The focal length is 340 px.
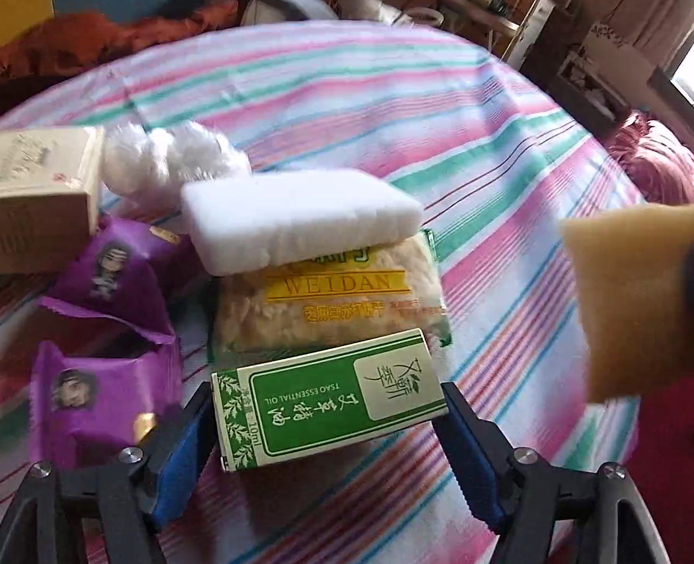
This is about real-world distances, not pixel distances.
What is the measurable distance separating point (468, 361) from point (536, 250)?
0.349 feet

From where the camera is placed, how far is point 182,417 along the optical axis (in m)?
0.09

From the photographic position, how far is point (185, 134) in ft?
0.47

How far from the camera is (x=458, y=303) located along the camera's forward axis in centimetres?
17.4

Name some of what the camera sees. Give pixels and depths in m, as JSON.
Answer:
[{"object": "green box", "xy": [328, 399], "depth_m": 0.092}]

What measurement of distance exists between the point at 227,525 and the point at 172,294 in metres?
0.10

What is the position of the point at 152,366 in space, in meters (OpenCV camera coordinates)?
(-0.069, 0.030, 0.104)

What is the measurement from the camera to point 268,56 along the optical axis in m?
0.27

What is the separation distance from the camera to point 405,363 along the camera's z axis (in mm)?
101

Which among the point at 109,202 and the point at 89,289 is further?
the point at 109,202

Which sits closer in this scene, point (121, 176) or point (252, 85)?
point (121, 176)

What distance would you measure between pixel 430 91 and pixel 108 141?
11.63 inches

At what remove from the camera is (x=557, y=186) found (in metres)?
0.27

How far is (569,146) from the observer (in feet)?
1.14

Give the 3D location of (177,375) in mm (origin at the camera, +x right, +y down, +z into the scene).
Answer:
(-65, 36, 116)

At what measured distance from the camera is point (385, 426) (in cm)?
9.0

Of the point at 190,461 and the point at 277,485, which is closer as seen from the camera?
the point at 190,461

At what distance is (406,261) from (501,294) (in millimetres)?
72
